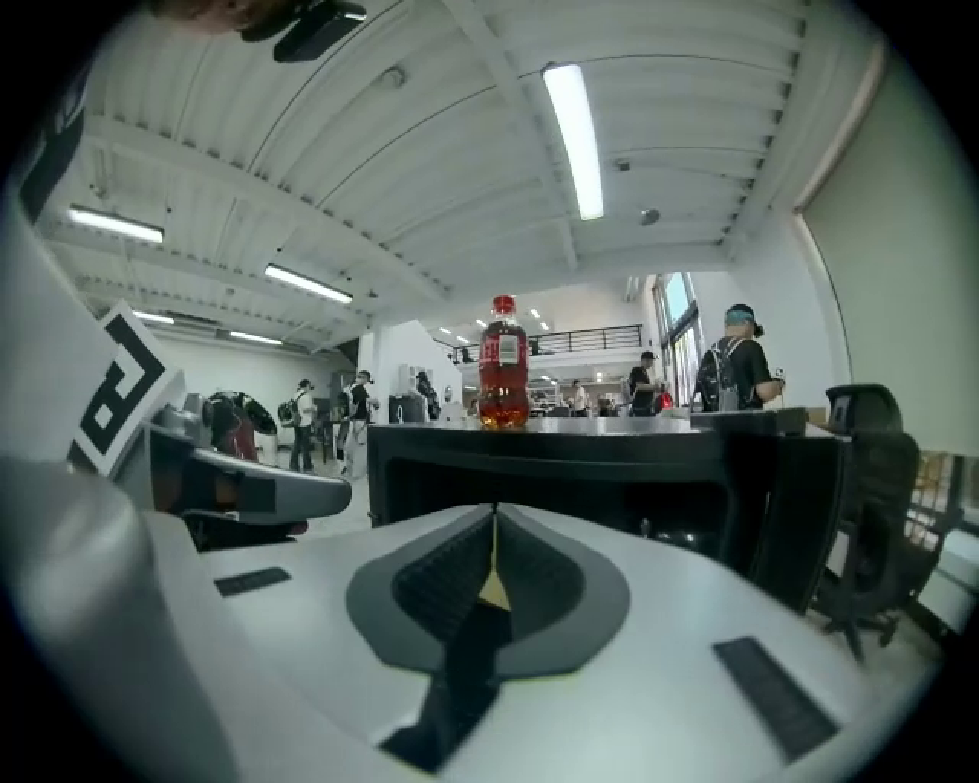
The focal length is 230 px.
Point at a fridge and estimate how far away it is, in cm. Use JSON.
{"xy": [611, 467], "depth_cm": 13.9}
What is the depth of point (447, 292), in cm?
311.4
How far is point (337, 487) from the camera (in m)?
0.124
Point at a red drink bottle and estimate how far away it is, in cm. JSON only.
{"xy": [502, 364], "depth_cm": 25.2}
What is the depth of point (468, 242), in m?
2.151
